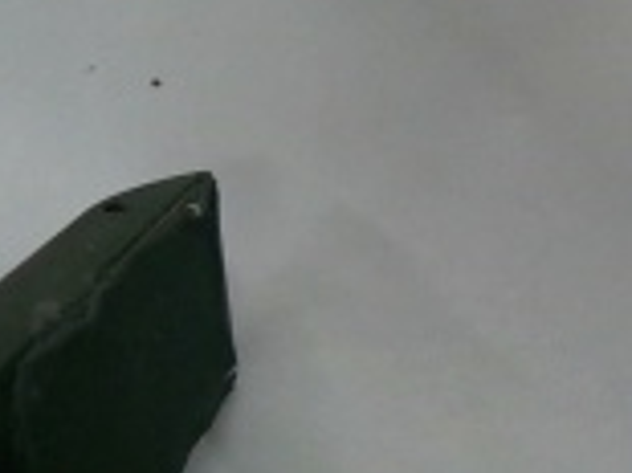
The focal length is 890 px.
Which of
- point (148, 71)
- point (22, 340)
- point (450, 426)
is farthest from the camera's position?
point (148, 71)

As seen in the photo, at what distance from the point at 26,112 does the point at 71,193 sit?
0.014 metres

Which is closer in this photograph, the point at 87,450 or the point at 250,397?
the point at 87,450

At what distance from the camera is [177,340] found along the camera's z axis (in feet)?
0.276

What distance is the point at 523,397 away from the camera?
0.320 ft

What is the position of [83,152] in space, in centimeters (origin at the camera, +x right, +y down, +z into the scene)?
(-2.8, -1.1, 12.2)

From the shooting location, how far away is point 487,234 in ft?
0.346

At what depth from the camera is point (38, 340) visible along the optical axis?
6.8 centimetres

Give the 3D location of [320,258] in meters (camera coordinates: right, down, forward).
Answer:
(0.001, 0.003, 0.109)

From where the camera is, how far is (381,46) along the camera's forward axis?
0.119 metres

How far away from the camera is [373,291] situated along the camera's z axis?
106mm

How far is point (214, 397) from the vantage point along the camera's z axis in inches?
4.02

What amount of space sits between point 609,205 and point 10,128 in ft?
0.254

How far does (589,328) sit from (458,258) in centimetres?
1.7

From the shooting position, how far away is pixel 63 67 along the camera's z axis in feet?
0.418

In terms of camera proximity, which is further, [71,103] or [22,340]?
[71,103]

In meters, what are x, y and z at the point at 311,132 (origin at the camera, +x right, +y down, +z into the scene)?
(0.000, -0.013, 0.116)

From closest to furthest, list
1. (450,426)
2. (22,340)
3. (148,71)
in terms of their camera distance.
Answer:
(22,340) → (450,426) → (148,71)

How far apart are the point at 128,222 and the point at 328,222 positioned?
0.107 feet

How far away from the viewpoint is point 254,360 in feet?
0.349

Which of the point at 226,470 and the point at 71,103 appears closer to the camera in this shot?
the point at 226,470

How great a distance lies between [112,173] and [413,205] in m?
0.038

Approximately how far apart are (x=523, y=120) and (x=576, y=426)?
0.039 m
